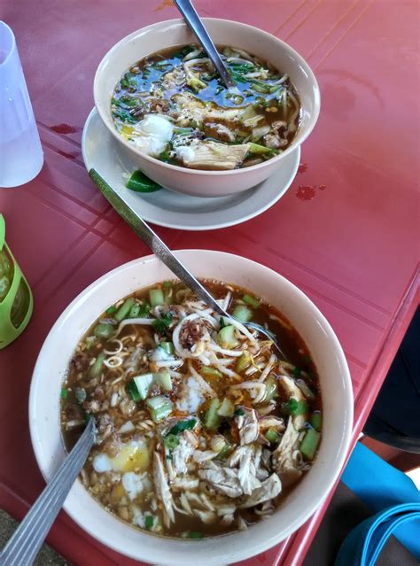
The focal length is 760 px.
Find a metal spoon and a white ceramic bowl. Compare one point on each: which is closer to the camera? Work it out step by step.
Metal spoon: pixel (168, 255), depth ~ 49.6 cm
White ceramic bowl: pixel (219, 37), depth ~ 62.8 cm
Compare the depths: 49.6 < 62.8
Answer: metal spoon
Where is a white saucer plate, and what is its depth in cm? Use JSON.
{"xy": [179, 202], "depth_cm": 57.6}
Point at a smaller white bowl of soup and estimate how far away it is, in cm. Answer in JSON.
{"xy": [202, 107], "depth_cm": 60.4}
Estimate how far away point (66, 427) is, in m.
0.467
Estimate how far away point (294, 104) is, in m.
0.601
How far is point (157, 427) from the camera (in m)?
0.474
